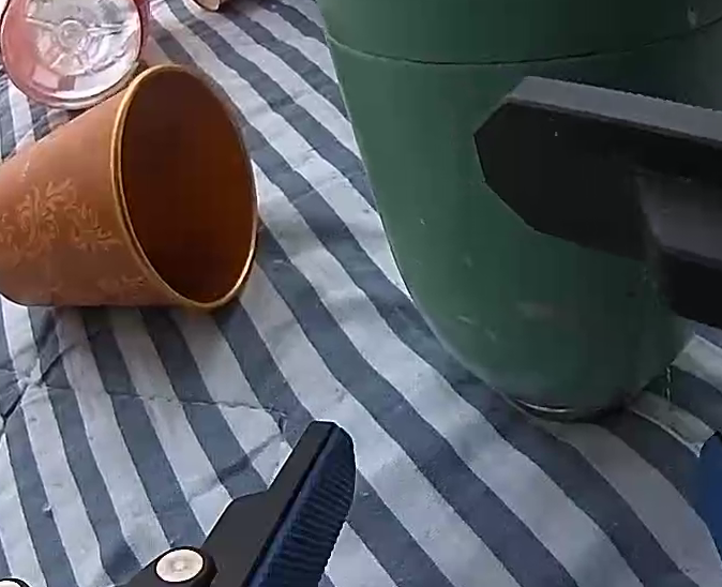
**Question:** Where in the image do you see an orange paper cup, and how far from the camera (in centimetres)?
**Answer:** [118, 198], 16.3 cm

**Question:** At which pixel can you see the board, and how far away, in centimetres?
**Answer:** not in the image

